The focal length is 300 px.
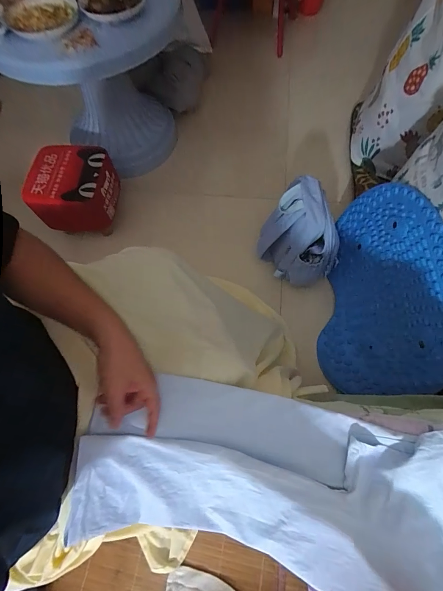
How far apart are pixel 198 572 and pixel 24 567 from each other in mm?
257

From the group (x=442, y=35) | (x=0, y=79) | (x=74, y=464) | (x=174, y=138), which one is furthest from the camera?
(x=0, y=79)

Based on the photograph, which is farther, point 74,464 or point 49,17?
point 49,17

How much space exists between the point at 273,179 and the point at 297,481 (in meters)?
1.65

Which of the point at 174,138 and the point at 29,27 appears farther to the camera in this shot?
the point at 174,138

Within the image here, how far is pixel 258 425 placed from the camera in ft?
1.49

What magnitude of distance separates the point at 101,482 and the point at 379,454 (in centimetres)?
40.0

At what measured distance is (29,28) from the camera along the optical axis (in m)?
0.87

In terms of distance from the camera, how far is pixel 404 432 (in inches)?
17.20

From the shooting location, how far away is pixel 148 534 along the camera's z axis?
46.7 centimetres

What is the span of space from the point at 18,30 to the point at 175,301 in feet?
3.07

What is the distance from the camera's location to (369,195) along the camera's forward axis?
94.5 cm

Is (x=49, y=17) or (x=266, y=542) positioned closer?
(x=266, y=542)

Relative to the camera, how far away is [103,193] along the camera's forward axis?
1098 millimetres

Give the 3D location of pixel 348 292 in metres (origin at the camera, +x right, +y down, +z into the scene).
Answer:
(0.430, -0.007, 1.014)

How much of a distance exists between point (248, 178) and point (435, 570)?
1.79 meters

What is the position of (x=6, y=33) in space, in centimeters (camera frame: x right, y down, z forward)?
(-60.6, -73.6, 86.3)

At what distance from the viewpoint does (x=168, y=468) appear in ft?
1.40

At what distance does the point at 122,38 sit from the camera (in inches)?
34.95

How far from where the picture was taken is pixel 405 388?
795 millimetres

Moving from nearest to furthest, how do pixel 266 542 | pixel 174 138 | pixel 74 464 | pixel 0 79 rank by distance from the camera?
pixel 74 464 < pixel 266 542 < pixel 174 138 < pixel 0 79

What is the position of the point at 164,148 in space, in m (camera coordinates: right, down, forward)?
(-0.252, -0.649, 1.346)

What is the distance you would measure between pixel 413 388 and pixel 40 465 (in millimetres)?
850
